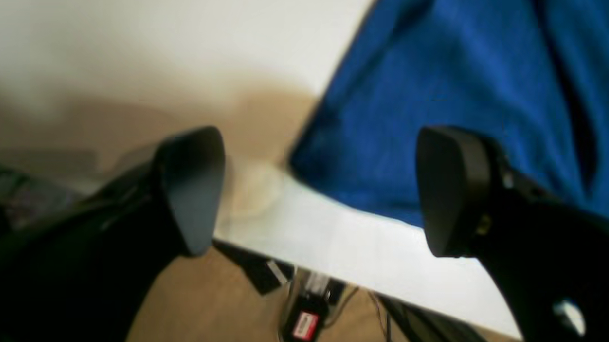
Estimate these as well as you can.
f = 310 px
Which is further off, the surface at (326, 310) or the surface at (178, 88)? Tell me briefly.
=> The surface at (326, 310), I'd say.
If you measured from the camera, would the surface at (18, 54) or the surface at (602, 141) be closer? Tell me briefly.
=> Looks like the surface at (18, 54).
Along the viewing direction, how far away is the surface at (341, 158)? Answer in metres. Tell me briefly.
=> About 0.147 m.
